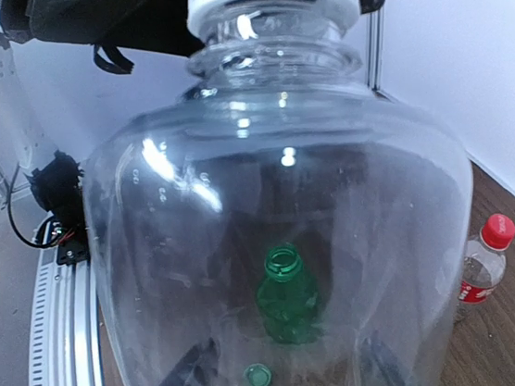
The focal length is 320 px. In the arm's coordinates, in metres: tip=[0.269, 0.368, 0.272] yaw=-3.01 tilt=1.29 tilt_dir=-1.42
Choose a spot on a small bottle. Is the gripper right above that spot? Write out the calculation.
Small bottle: pixel (485, 247)
Where the gripper would land: below the picture
Gap right in the picture ≈ 0.178 m
Gap up in the picture ≈ 0.116 m
Picture right, in the arm's axes = (cos(yaw), sin(yaw)) = (cos(-3.01), sin(-3.01)) = (-0.991, -0.131)
Picture up, in the arm's axes = (-sin(yaw), cos(yaw)) = (0.131, -0.991)
Move = gap right × picture right + gap up × picture up = 0.178 × (-0.991, -0.131) + 0.116 × (0.131, -0.991) = (-0.161, -0.138) m
Target = tip + move = (0.269, 0.368) + (-0.161, -0.138) = (0.108, 0.230) m
Length of the move = √((-0.161)² + (-0.138)²) = 0.212 m
Lined up (within 0.02 m)? 0.212 ≥ 0.02, so no
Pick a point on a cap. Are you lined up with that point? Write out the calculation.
Cap: pixel (497, 233)
Where the gripper would land: below the picture
Gap right in the picture ≈ 0.180 m
Gap up in the picture ≈ 0.113 m
Picture right, in the arm's axes = (cos(yaw), sin(yaw)) = (cos(-3.01), sin(-3.01)) = (-0.991, -0.131)
Picture up, in the arm's axes = (-sin(yaw), cos(yaw)) = (0.131, -0.991)
Move = gap right × picture right + gap up × picture up = 0.180 × (-0.991, -0.131) + 0.113 × (0.131, -0.991) = (-0.164, -0.136) m
Target = tip + move = (0.269, 0.368) + (-0.164, -0.136) = (0.105, 0.232) m
Length of the move = √((-0.164)² + (-0.136)²) = 0.213 m
Lined up (within 0.02 m)? 0.213 ≥ 0.02, so no
